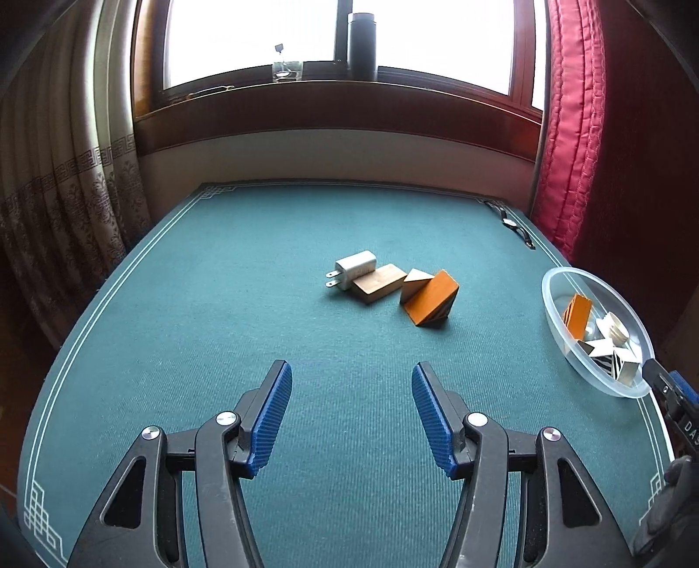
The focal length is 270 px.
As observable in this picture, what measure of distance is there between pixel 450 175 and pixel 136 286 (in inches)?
25.95

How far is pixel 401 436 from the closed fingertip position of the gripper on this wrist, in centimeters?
9.3

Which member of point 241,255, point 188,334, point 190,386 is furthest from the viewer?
point 241,255

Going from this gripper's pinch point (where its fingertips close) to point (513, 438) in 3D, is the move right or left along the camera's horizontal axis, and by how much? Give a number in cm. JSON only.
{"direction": "right", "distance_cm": 5.1}

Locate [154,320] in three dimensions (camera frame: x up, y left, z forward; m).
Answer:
(-0.028, 0.219, 0.243)

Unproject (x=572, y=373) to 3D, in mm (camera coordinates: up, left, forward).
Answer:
(-85, -246, 213)

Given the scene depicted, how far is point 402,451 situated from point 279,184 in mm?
547

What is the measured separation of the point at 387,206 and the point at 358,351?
32.1cm

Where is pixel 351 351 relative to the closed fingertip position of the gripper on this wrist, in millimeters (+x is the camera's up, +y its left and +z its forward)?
(-15, -1, 106)

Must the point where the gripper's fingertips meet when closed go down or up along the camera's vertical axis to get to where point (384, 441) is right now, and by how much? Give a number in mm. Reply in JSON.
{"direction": "down", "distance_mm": 71}

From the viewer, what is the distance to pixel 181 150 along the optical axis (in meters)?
0.492

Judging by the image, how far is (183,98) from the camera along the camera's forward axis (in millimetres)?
437

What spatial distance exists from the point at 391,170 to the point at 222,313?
1.590 ft

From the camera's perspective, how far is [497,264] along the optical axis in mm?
356

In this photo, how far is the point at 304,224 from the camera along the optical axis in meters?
0.405

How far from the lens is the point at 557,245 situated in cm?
43.6

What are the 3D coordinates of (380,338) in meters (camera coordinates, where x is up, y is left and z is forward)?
(-0.039, -0.028, 0.249)

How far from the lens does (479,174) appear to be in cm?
55.6

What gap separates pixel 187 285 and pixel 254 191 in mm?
298

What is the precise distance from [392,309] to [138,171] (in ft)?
2.353

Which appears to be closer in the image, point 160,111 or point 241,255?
point 241,255

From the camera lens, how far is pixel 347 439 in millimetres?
176

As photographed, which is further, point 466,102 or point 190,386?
point 466,102

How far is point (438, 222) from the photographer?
1.440 ft

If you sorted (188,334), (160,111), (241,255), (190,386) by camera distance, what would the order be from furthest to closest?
(160,111), (241,255), (188,334), (190,386)

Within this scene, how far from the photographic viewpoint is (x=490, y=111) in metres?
0.451

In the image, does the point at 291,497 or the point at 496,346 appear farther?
the point at 496,346
